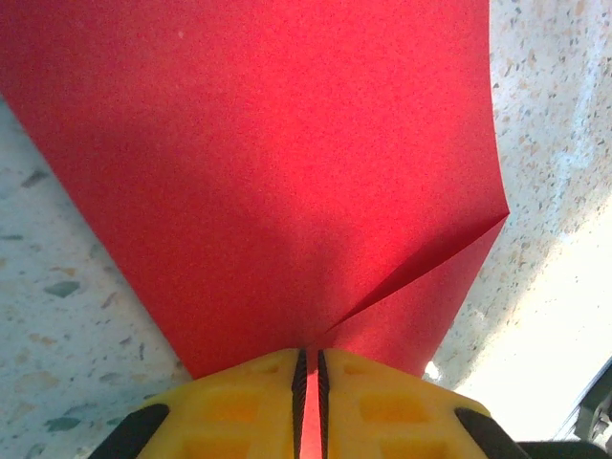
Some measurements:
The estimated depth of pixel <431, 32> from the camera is 80 mm.
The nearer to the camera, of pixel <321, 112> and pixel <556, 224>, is pixel <321, 112>.
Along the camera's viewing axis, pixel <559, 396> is 250 mm out.
